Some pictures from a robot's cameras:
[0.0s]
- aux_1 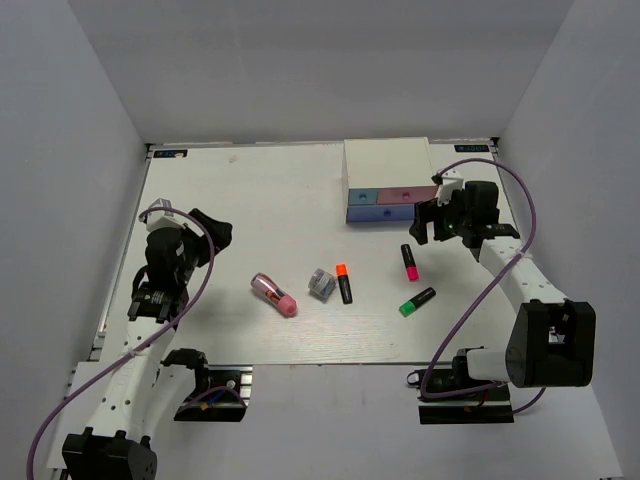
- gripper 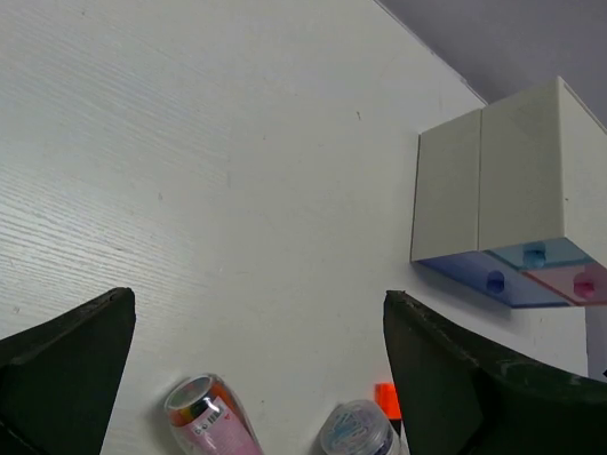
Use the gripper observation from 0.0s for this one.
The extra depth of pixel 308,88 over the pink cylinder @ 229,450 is 17.8 cm.
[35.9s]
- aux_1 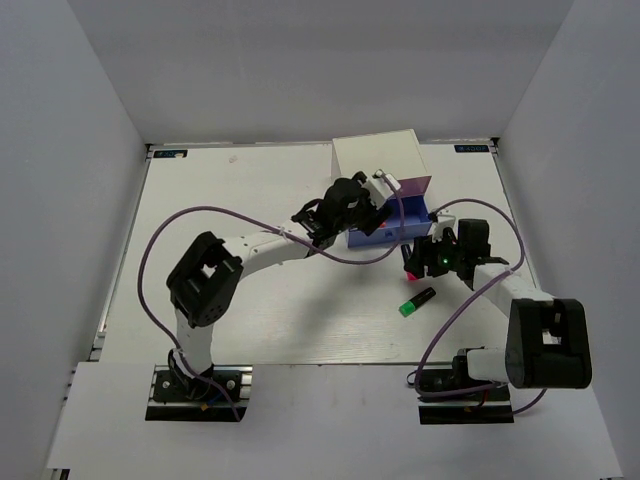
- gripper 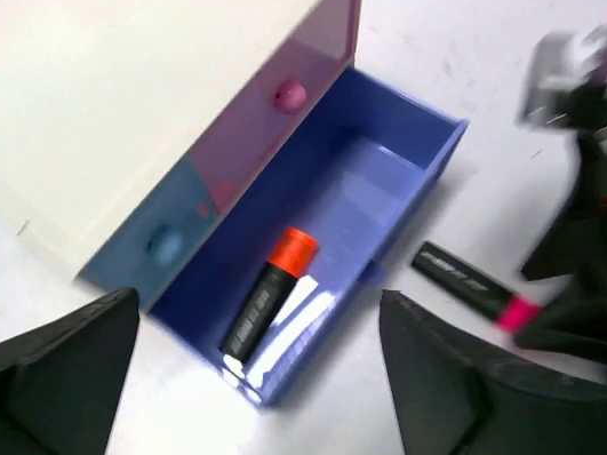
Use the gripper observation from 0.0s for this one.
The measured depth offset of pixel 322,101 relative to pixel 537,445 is 41.0 cm.
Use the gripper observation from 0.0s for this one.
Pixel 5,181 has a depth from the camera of 26.9 cm.
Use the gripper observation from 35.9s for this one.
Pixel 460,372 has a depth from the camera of 8.5 cm.
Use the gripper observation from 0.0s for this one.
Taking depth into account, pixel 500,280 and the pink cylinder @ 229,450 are 37.5 cm apart.
